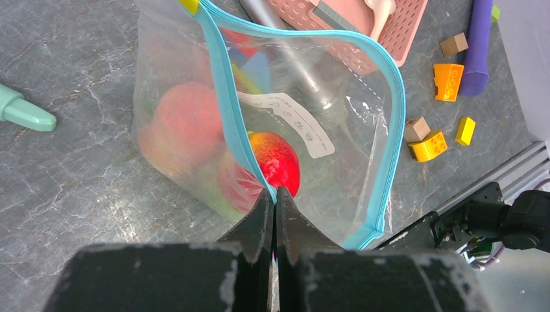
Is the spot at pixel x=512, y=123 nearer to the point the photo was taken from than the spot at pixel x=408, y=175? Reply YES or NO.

NO

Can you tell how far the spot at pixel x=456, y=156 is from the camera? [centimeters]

Roughly 53.4 centimeters

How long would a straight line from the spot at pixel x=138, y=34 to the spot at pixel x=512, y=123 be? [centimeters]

Roughly 73.3 centimeters

